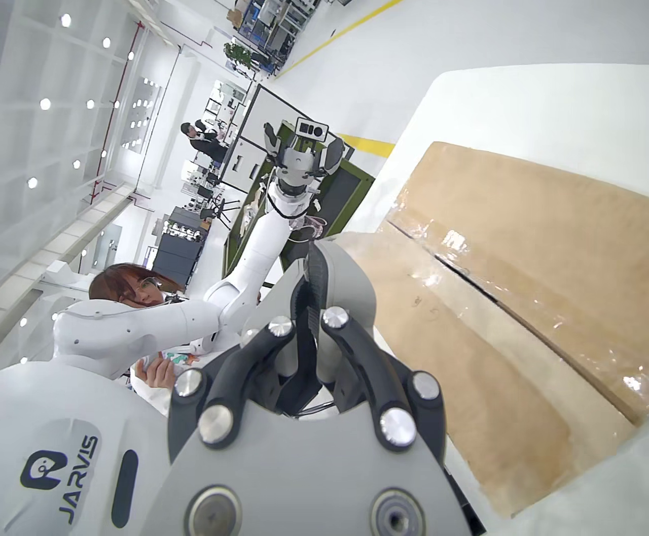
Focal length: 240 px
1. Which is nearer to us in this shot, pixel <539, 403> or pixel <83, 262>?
pixel <539, 403>
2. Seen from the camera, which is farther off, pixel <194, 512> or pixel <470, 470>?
pixel <470, 470>
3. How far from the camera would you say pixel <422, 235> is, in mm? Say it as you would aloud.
two hundred ninety-seven millimetres
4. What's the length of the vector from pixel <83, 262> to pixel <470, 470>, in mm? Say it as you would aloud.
six thousand eight hundred nineteen millimetres
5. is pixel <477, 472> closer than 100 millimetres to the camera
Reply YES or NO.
NO
